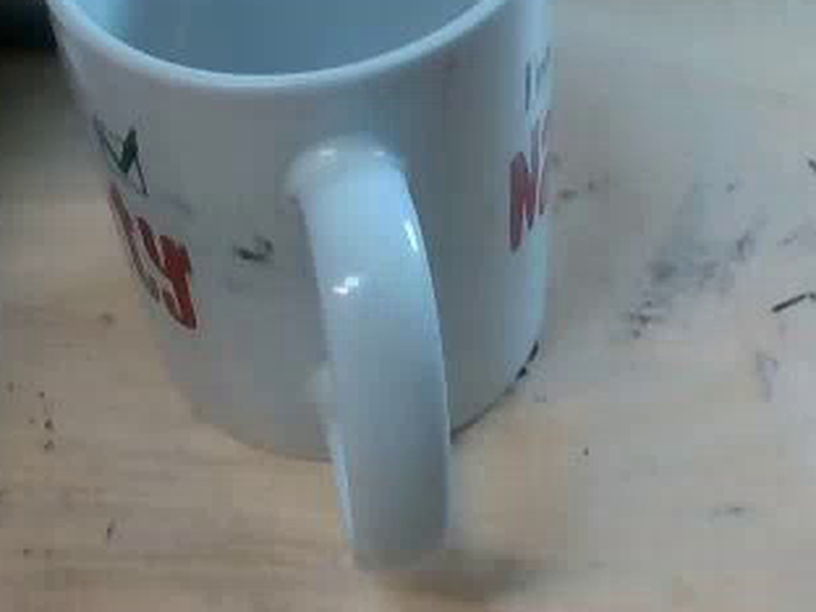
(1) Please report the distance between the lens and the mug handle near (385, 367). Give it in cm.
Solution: 23.2
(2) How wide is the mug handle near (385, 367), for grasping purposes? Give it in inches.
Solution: 0.6
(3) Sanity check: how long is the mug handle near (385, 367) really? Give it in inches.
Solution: 2.7
